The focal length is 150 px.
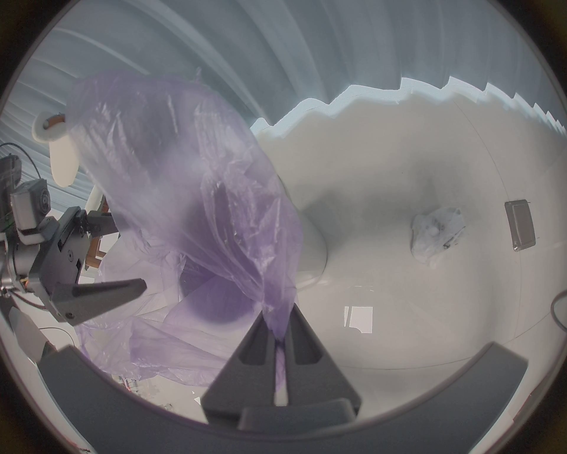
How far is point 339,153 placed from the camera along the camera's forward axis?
14.98 inches

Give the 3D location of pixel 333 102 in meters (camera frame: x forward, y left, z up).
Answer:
(0.424, -0.175, 0.434)

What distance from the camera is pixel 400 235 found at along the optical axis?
10.69 inches

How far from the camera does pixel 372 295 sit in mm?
272

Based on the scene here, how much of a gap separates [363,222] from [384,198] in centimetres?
7.4

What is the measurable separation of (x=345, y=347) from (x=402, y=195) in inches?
14.09

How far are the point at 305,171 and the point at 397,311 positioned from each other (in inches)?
16.21

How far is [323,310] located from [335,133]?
479 millimetres

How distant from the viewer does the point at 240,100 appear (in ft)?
1.53

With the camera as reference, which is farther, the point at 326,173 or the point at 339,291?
the point at 326,173

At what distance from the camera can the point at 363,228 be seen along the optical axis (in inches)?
12.44

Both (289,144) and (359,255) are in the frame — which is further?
(289,144)

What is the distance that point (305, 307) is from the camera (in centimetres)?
33.8

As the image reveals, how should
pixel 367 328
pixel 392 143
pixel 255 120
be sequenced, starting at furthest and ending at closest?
pixel 255 120
pixel 392 143
pixel 367 328

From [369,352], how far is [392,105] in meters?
0.65

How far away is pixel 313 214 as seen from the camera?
384mm

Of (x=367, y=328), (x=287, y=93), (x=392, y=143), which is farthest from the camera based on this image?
(x=287, y=93)

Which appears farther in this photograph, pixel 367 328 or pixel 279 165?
pixel 279 165

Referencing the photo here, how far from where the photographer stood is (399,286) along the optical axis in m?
0.25

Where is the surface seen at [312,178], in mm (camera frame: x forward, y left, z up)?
(406, -82, 133)

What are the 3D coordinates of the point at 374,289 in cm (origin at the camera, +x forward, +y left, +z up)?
(27.4, -18.9, -12.9)

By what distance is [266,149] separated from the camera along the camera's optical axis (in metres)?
0.53

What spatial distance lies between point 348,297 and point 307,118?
561mm
